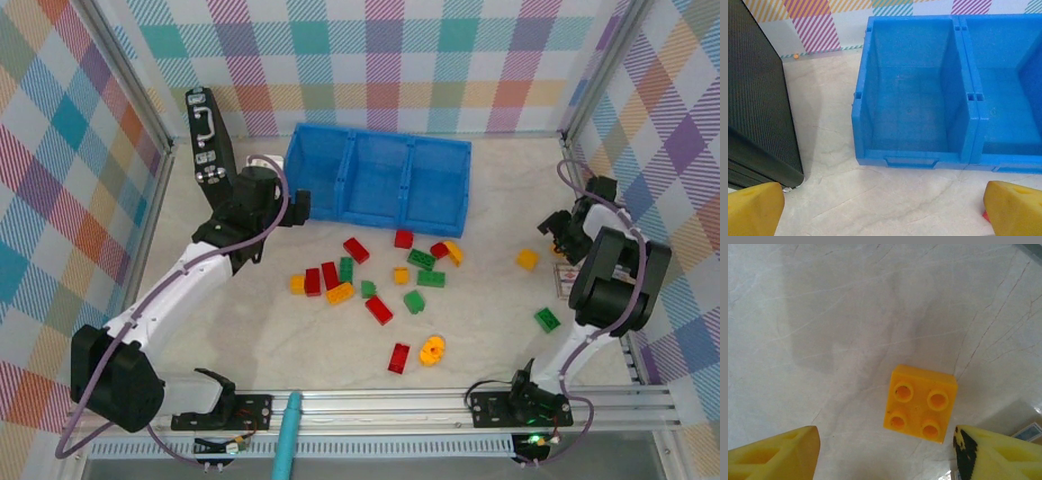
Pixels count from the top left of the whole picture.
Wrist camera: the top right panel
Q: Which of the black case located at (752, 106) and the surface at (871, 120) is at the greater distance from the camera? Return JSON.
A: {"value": "surface at (871, 120)"}
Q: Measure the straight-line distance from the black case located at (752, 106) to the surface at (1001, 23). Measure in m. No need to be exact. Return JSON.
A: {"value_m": 0.39}
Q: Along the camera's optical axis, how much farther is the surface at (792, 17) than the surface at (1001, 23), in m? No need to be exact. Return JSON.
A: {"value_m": 0.08}
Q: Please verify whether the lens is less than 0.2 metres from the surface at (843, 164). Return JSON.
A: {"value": false}
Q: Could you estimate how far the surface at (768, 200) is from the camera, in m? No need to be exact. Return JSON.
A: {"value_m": 0.08}
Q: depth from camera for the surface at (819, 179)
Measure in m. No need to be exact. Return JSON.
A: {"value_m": 0.32}
